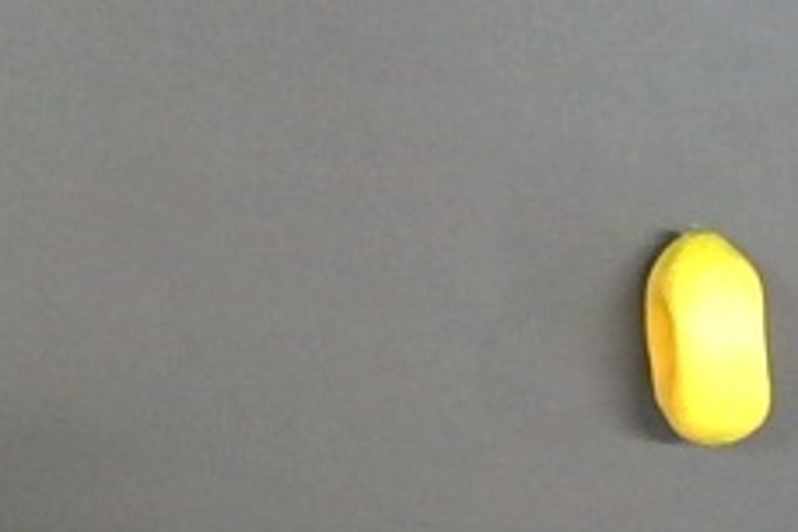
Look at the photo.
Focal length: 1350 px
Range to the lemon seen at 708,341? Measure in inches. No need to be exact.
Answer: 20 in
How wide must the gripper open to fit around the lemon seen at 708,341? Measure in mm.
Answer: 47 mm
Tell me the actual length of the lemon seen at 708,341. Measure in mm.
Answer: 84 mm
